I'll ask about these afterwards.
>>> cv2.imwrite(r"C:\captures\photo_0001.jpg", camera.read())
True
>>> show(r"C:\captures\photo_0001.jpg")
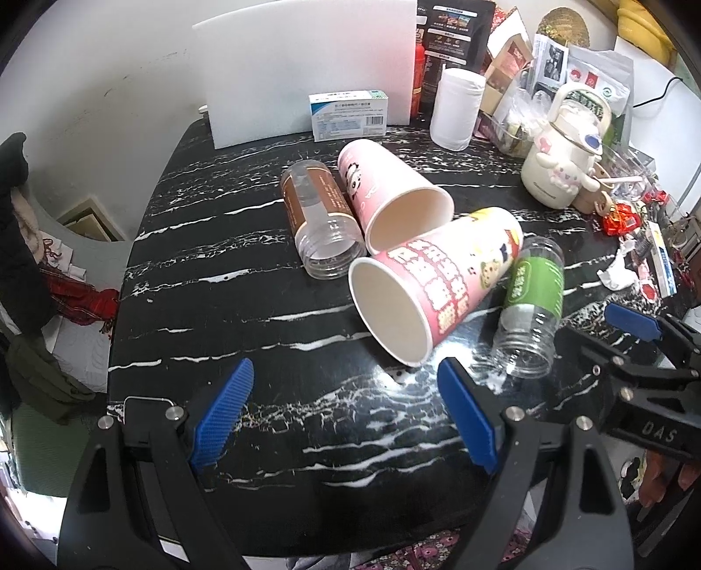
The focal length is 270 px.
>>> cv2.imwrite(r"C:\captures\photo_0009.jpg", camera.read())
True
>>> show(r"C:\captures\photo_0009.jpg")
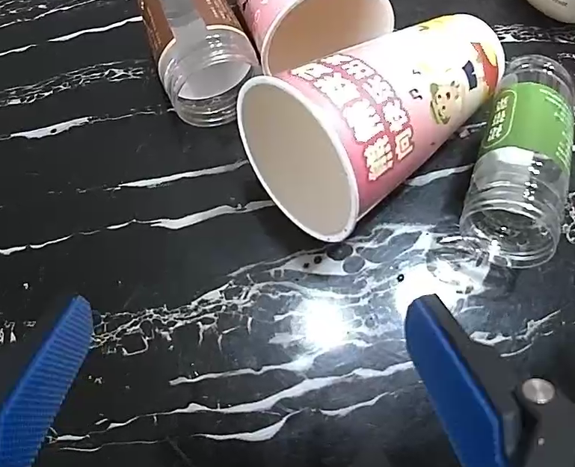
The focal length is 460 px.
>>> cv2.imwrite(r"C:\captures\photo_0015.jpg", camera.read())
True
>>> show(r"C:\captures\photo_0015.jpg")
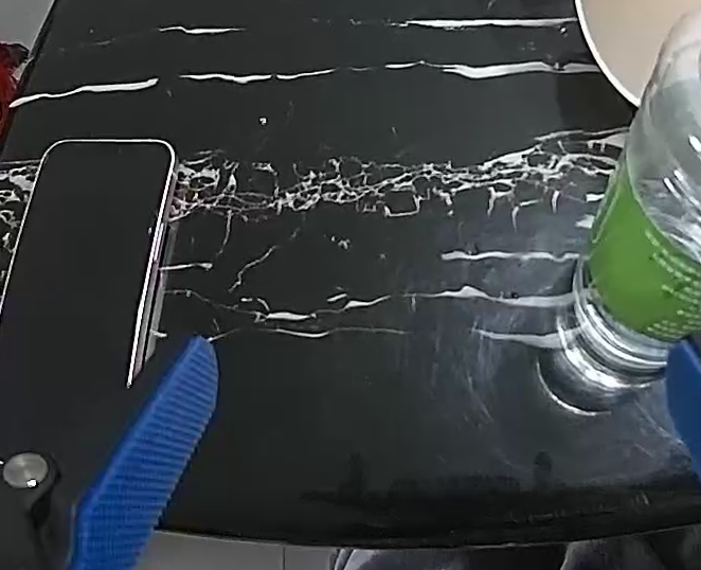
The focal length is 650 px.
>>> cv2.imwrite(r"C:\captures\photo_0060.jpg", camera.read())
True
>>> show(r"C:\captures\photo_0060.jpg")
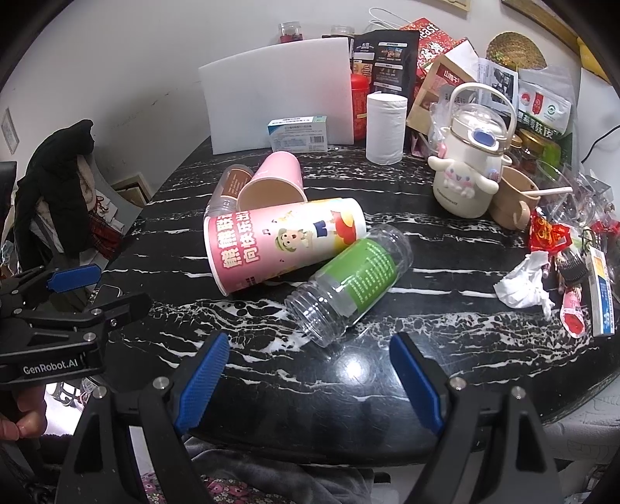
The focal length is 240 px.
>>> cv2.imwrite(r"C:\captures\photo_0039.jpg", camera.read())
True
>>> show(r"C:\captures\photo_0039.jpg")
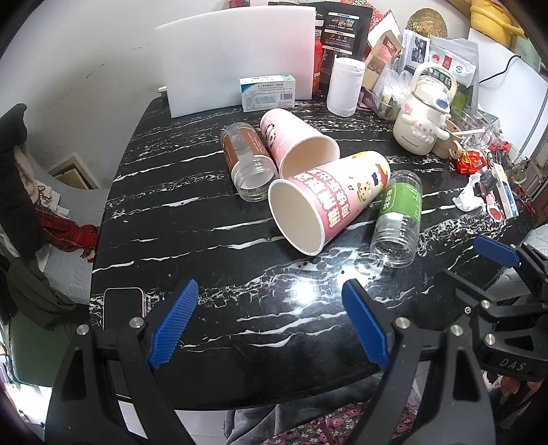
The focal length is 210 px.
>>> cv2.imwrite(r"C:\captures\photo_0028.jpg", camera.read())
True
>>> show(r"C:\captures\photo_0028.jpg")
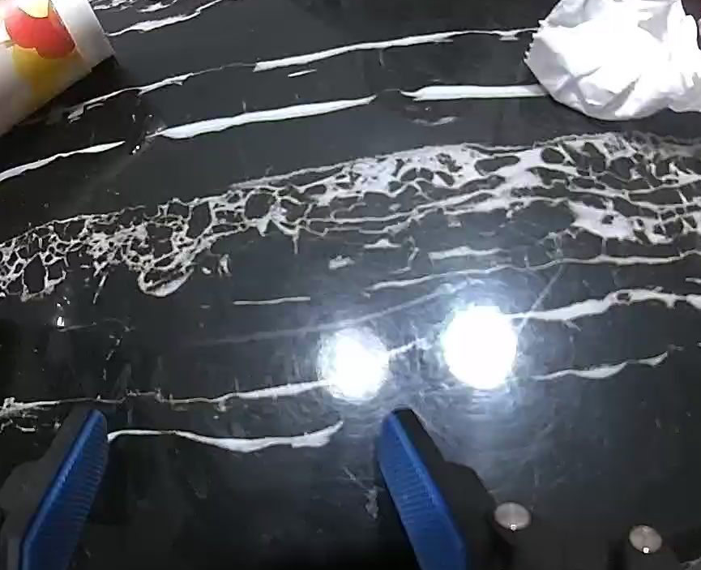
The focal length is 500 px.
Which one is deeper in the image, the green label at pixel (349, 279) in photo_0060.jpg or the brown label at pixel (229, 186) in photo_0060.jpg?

The brown label

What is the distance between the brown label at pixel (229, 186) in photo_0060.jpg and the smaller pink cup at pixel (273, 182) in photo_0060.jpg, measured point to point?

0.085 m

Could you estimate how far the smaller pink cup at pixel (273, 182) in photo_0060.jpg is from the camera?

0.266 m

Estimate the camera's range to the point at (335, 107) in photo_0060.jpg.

0.410 m

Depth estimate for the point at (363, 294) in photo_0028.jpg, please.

0.151 m

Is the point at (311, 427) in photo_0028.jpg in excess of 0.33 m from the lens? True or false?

False

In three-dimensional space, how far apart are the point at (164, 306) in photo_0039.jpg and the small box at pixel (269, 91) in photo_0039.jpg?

0.450 m

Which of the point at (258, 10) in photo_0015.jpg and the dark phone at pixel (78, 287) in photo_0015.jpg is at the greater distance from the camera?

The point at (258, 10) in photo_0015.jpg

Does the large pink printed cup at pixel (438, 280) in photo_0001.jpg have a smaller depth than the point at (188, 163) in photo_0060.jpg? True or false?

True

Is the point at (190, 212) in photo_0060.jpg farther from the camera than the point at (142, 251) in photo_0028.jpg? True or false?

True

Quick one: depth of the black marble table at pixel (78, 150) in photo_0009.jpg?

0.272 m

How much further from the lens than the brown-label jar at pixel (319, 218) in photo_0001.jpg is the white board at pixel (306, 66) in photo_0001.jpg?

0.097 m

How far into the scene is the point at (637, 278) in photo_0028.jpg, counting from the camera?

0.146 m

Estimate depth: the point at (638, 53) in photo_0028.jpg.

0.147 m

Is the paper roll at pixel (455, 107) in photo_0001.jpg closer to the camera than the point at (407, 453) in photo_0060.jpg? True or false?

False

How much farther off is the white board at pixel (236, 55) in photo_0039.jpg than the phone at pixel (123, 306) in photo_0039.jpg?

0.154 m

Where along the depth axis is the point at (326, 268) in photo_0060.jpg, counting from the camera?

0.213 m

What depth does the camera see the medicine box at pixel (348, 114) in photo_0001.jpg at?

0.359 m

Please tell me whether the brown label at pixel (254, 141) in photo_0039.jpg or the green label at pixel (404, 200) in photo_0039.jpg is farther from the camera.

The brown label

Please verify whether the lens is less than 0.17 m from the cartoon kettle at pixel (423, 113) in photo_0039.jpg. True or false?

False

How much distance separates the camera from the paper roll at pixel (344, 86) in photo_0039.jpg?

0.365 m

